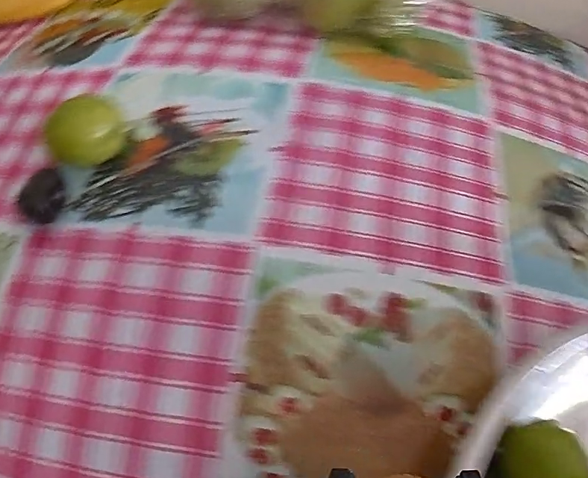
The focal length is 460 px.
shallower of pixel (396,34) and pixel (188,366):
Pixel (188,366).
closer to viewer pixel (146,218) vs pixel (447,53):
Pixel (146,218).
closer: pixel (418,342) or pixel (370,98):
Pixel (418,342).
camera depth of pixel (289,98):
27.0 cm.
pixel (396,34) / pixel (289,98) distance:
9.8 cm.
